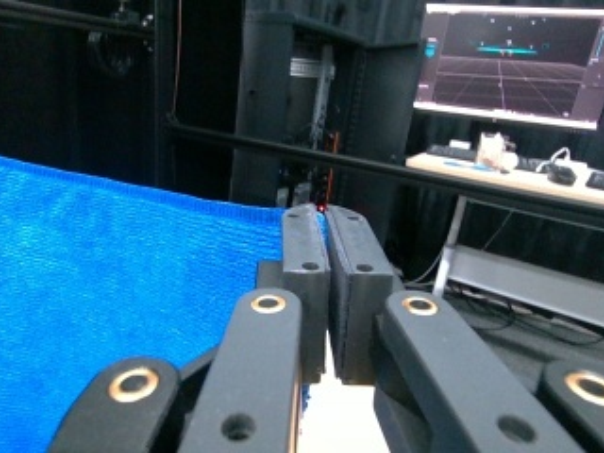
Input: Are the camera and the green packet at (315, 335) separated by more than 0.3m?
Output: not in the image
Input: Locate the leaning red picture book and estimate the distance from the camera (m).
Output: no leaning red picture book visible
